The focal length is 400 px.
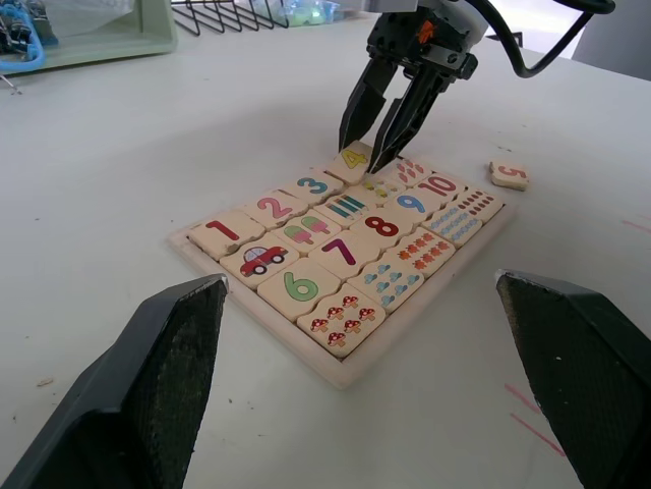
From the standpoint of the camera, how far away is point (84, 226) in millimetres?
217

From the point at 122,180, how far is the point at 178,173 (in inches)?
1.36

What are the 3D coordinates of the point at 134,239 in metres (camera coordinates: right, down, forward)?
(-0.101, -0.002, 0.213)

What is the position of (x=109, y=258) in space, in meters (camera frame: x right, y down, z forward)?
(-0.108, 0.008, 0.200)

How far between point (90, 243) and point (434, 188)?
218 millimetres

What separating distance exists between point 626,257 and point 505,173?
102mm

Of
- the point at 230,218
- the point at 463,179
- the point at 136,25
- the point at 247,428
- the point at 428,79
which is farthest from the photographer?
the point at 136,25

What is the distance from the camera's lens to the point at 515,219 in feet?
0.900

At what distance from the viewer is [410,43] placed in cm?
26.0

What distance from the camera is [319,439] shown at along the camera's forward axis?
0.476 feet

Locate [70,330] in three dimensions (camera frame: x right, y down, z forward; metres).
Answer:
(-0.106, 0.037, 0.167)

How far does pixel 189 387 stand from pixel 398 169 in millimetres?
252

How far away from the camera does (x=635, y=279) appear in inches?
9.33

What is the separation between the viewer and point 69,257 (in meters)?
0.198

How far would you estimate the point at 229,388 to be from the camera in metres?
0.156

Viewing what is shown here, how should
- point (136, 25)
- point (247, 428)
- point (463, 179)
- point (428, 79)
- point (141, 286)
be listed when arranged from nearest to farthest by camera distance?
point (247, 428)
point (141, 286)
point (428, 79)
point (463, 179)
point (136, 25)

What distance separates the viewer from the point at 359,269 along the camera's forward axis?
212mm

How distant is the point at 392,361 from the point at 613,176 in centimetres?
29.8

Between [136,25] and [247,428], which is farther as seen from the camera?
[136,25]

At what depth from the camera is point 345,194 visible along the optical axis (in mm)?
268

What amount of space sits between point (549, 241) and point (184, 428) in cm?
25.5

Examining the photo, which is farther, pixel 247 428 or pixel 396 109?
pixel 396 109
